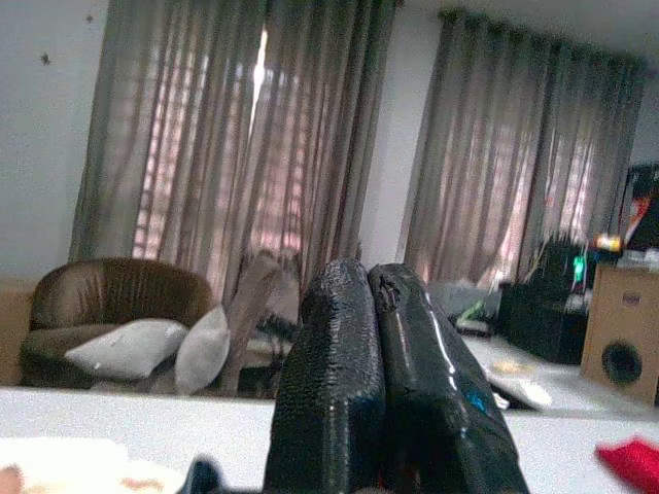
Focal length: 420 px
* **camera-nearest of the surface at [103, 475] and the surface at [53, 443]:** The surface at [103, 475].
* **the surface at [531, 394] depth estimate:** 37.5 inches.
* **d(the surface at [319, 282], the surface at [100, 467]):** 18.3 inches.
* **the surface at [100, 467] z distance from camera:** 16.5 inches.
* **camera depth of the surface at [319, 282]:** 3.2 inches.
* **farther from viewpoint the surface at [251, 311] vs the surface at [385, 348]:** The surface at [251, 311].
